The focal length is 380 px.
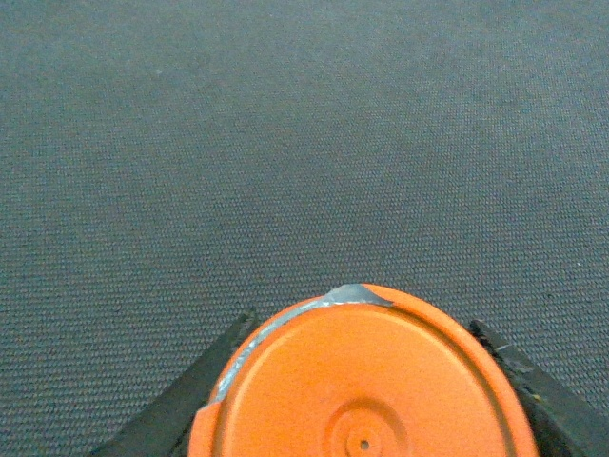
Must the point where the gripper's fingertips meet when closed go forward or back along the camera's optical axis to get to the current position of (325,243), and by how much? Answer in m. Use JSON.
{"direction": "forward", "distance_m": 0.064}

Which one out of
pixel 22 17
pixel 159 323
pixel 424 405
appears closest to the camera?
pixel 424 405

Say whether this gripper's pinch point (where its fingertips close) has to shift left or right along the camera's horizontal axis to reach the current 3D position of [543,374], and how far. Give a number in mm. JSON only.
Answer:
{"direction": "right", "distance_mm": 37}

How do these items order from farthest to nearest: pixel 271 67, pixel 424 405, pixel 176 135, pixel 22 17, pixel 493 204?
pixel 22 17 → pixel 271 67 → pixel 176 135 → pixel 493 204 → pixel 424 405

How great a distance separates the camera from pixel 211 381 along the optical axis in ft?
0.229

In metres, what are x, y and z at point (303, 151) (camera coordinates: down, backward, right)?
(-0.044, -0.198, -0.004)

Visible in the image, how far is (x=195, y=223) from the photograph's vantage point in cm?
17.1

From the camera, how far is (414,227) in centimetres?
17.1

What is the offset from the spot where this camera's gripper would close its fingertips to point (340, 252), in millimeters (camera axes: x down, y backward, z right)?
(-16, -62, 4)

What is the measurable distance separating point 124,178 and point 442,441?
180mm

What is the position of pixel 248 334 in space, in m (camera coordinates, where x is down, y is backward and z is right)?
(0.021, -0.083, -0.013)

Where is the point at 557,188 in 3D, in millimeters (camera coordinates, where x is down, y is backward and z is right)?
(-24, -186, 121)

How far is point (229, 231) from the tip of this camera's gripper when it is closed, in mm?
85

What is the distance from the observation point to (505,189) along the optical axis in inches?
7.28

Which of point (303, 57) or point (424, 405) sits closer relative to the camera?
point (424, 405)

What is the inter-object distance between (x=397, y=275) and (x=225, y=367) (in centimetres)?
10.0

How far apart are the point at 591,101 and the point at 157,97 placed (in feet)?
0.851

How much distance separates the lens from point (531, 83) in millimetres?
238

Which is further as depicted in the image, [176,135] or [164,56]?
[164,56]

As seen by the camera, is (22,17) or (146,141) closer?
(146,141)

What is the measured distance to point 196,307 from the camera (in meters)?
0.149

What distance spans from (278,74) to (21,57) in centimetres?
17.0

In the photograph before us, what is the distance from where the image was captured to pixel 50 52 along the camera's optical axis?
9.94 inches

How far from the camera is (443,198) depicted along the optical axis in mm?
181

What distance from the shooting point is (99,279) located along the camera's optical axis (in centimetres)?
15.5

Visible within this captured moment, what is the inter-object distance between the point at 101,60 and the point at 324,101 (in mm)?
151

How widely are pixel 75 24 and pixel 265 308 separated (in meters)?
0.269
